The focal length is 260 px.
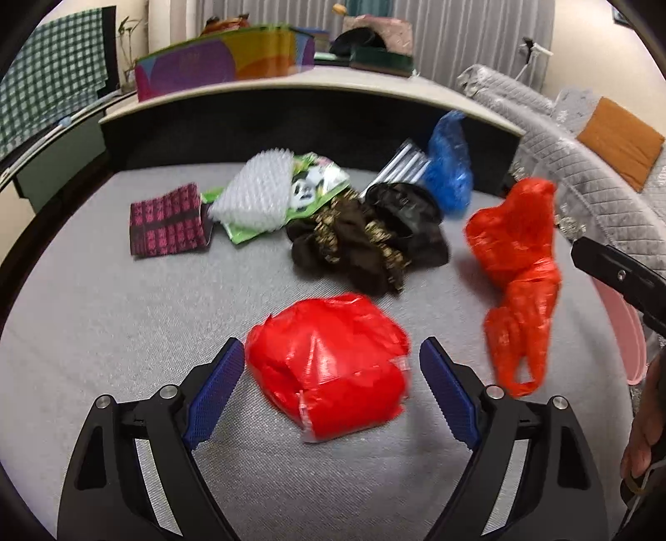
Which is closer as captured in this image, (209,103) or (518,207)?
(518,207)

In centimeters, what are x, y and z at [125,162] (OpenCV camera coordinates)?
(-31.7, -16.6, 26.7)

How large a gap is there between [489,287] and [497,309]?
3.8cm

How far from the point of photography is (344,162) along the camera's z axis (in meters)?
0.270

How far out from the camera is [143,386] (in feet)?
0.359

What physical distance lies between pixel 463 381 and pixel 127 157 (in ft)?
1.475

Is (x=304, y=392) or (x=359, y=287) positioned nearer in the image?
(x=304, y=392)

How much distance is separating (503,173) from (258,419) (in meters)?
0.347

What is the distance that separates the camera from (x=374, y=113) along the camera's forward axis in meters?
0.225

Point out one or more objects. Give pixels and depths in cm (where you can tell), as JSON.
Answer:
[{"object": "magenta packet", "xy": [166, 221], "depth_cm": 17.5}, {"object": "grey mat", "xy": [104, 316]}, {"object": "white bubble sheet", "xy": [258, 196], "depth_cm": 18.7}, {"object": "red plastic wad", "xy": [329, 375], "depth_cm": 10.0}, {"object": "dark brown wrapper", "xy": [362, 246], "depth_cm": 14.4}]

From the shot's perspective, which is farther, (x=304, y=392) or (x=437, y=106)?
(x=437, y=106)

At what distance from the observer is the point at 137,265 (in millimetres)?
167

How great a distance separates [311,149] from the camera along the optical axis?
261mm

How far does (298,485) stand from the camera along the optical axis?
3.53 inches

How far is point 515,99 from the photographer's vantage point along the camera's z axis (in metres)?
1.039

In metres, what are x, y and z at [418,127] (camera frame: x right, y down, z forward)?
(0.090, -0.152, 0.229)

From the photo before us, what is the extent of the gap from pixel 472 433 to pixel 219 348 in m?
0.132

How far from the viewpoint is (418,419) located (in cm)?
11.5
